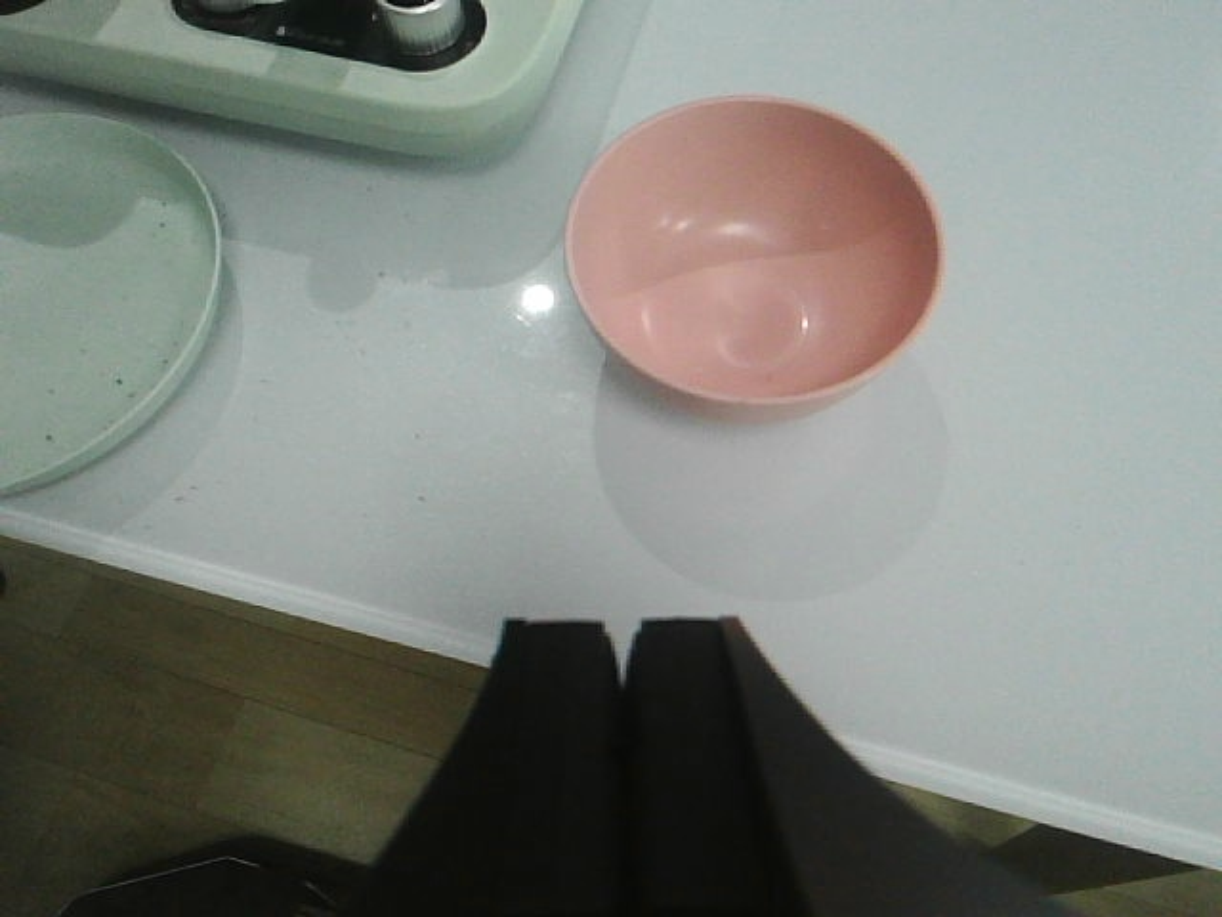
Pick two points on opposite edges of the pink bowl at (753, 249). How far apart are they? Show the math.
Actual span ≈ 13.1 cm
Edge pixels: (565, 246), (939, 255)
Apparent span = √((939 - 565)² + (255 - 246)²) = 374 px
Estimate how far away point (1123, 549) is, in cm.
34.1
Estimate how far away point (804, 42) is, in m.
0.456
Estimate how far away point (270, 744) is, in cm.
108.9
